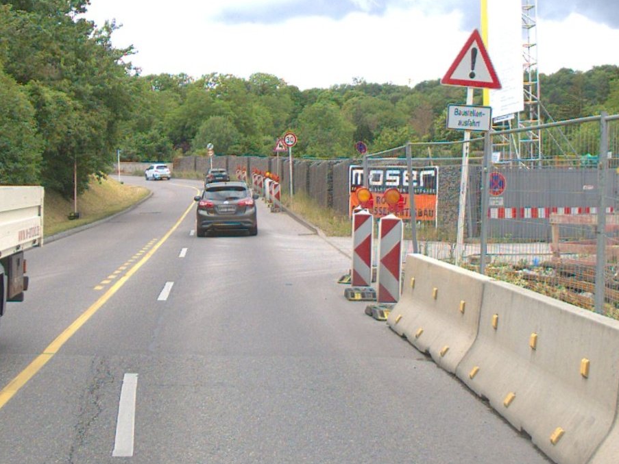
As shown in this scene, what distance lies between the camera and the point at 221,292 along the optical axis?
54.6 ft

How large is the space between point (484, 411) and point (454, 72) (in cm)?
715

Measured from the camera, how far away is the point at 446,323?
10942 mm

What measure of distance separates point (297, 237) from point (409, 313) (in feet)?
60.9

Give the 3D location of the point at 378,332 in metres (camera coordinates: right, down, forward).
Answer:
(0.76, 1.06, 12.43)

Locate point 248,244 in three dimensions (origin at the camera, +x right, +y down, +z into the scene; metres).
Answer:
(-1.54, 0.30, 28.04)

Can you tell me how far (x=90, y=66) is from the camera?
44.5m

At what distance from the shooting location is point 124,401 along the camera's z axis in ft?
26.6

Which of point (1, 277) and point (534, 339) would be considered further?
point (1, 277)

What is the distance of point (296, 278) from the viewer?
18964 mm

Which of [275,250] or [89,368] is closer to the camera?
[89,368]

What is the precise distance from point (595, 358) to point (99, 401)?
3498mm

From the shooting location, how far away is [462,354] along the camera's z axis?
9.89 meters

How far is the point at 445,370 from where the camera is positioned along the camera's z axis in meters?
9.97

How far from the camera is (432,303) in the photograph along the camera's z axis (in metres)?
11.7

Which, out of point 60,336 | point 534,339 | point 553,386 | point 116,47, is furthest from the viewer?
point 116,47

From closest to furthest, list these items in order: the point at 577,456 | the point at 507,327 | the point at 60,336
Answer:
1. the point at 577,456
2. the point at 507,327
3. the point at 60,336

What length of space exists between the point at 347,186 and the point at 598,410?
90.3ft

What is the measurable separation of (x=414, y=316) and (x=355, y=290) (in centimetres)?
405

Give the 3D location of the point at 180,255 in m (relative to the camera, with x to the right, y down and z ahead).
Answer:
(-2.86, 0.51, 24.39)

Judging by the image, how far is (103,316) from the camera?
13307mm

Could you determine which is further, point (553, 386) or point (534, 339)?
point (534, 339)

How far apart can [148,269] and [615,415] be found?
50.0 ft
